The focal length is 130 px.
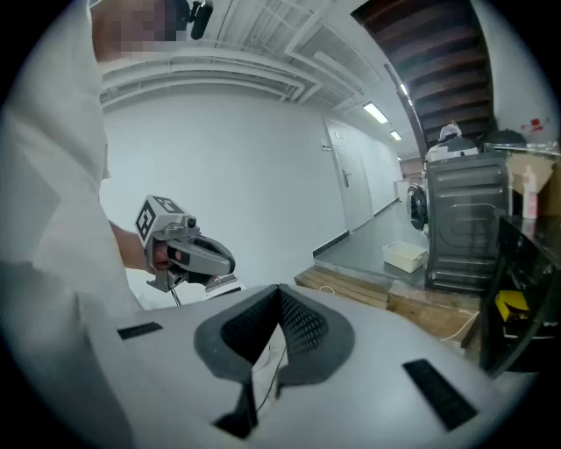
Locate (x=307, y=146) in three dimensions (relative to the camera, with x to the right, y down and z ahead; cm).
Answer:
(37.2, -105.7, 169.5)

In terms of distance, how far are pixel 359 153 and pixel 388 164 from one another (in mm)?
2296

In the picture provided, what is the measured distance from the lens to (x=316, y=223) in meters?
1.727

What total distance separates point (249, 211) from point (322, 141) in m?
1.626

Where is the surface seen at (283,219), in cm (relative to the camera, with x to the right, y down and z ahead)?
(3.2, -2.7, 148.1)

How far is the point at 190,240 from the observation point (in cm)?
21.8

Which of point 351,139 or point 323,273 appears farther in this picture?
point 351,139

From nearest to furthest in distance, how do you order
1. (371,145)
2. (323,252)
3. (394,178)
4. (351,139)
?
(323,252)
(351,139)
(371,145)
(394,178)

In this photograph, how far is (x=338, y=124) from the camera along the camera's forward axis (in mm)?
2160

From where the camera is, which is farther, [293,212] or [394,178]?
[394,178]

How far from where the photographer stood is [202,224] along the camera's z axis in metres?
1.071

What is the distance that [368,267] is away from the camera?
45.10 inches

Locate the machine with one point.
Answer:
(463,224)

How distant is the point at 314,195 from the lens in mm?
1727

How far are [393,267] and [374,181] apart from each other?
2.657 meters

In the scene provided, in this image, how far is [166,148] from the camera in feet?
2.931

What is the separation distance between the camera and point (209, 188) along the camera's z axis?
110.6cm

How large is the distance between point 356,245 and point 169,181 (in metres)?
2.285
